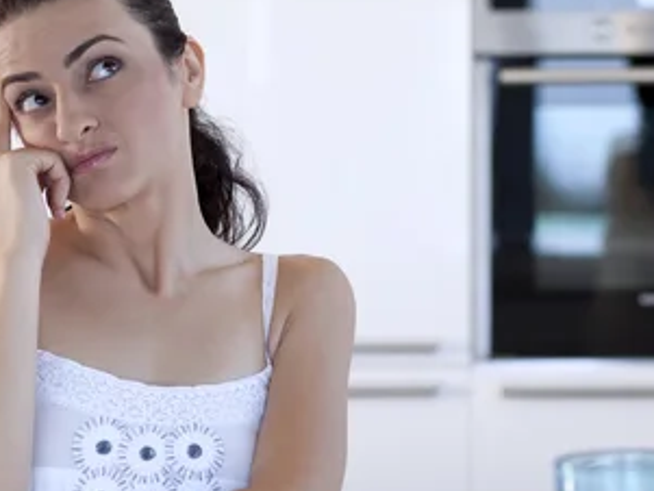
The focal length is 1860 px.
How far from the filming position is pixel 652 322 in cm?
340

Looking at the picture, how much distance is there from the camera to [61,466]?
1.60 m

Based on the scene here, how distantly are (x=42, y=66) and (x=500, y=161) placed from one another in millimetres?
1788

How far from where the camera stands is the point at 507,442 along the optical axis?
10.9 feet

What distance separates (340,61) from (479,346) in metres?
0.58

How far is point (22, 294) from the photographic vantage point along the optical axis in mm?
1605

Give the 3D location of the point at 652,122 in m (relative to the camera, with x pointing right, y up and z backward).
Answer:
(0.59, 0.22, -3.37)

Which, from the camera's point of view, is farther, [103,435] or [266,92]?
[266,92]

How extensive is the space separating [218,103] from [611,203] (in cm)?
74

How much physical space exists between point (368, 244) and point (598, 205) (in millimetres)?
429

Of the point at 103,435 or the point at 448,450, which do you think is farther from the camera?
the point at 448,450

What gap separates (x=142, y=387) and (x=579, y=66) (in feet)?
6.20

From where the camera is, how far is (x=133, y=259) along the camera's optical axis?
1790mm

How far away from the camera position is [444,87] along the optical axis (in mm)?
3351

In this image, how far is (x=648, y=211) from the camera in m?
3.39

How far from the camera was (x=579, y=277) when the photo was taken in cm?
341

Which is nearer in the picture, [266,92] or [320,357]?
[320,357]

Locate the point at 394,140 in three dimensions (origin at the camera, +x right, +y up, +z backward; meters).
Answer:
(0.12, 0.19, -3.35)

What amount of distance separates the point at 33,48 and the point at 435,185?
1726 mm

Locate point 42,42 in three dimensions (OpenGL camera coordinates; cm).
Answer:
(-26, 18, -169)

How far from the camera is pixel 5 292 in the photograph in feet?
5.26
